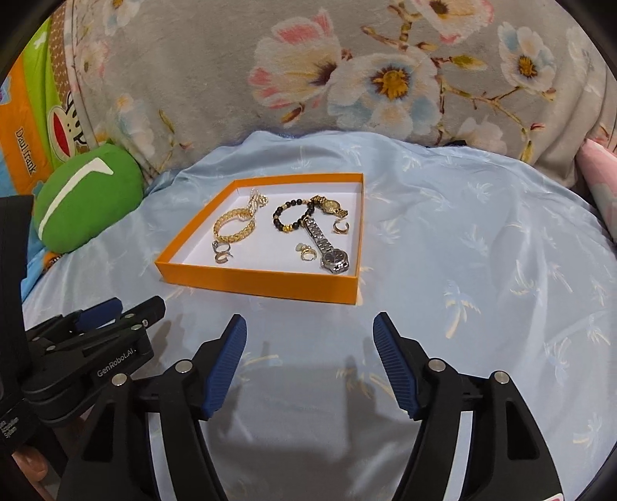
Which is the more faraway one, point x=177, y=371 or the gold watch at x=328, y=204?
gold watch at x=328, y=204
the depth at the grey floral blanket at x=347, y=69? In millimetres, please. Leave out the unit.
319
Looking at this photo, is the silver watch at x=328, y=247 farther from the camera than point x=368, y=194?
nope
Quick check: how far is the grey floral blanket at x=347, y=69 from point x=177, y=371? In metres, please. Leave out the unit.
0.463
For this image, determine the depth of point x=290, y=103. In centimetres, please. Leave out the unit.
38.2
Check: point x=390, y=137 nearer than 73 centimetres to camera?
yep
